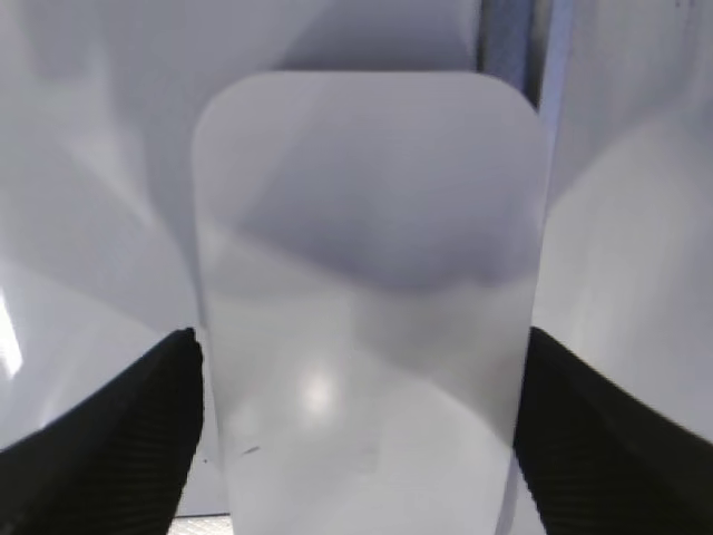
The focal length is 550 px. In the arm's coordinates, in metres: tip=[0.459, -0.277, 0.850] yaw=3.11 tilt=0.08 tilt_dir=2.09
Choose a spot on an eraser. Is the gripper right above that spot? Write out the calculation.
Eraser: at (368, 256)
Going straight down, the gripper lands at: (353, 362)
Offset right in the picture ≈ 0.002 m
Offset up in the picture ≈ 0.032 m
Picture right, in the arm's axes = (cos(yaw), sin(yaw)) = (cos(3.11), sin(3.11)) = (-1.000, 0.032)
Picture up, in the arm's axes = (-sin(yaw), cos(yaw)) = (-0.032, -1.000)
Move = offset right * picture right + offset up * picture up = 0.002 * (-1.000, 0.032) + 0.032 * (-0.032, -1.000) = (-0.003, -0.032) m
Goal = tip + move = (0.459, -0.277) + (-0.003, -0.032) = (0.456, -0.309) m
Distance to move = sqrt((-0.003)^2 + (-0.032)^2) = 0.032 m
Lined up (within 0.02 m)? 0.032 >= 0.02, so no
